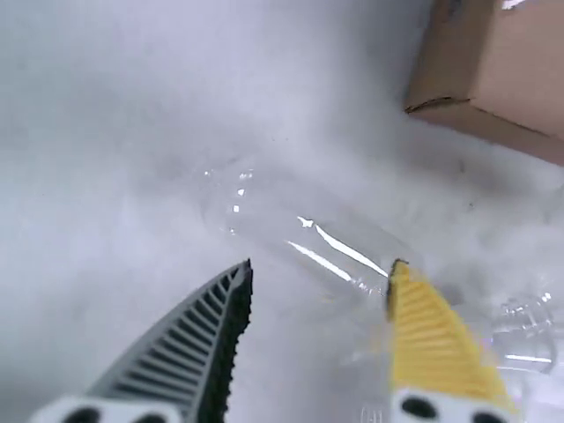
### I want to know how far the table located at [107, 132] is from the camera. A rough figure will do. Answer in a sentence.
The distance between the lens and the table located at [107, 132] is 18cm.

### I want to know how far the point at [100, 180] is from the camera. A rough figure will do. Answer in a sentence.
The distance between the lens and the point at [100, 180] is 18cm.

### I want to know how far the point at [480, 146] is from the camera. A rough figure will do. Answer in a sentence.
The distance between the lens and the point at [480, 146] is 19cm.

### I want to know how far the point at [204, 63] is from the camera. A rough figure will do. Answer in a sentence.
The distance between the lens and the point at [204, 63] is 18cm.

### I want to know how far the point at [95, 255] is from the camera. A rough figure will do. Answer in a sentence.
The distance between the lens and the point at [95, 255] is 18cm.

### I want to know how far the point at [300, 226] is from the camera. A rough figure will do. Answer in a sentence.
The distance between the lens and the point at [300, 226] is 19cm.

